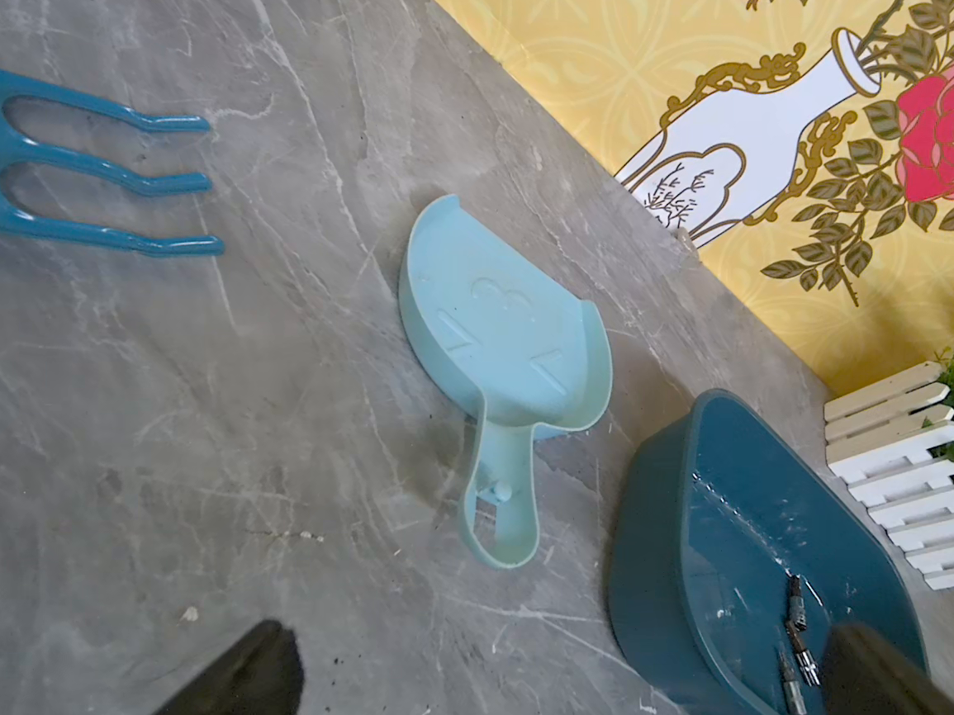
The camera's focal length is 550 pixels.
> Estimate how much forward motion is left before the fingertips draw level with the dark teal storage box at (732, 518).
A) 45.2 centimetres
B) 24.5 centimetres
B
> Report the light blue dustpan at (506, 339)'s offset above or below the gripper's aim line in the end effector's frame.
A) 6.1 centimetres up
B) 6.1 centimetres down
B
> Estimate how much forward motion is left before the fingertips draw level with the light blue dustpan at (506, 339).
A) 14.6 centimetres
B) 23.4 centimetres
B
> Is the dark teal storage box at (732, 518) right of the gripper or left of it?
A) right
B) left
A
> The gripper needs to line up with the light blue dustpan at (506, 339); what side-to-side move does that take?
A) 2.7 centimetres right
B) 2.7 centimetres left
B
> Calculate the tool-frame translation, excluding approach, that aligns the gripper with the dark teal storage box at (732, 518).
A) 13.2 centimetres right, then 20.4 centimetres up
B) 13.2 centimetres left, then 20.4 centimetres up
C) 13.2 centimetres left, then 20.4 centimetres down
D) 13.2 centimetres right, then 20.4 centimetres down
D
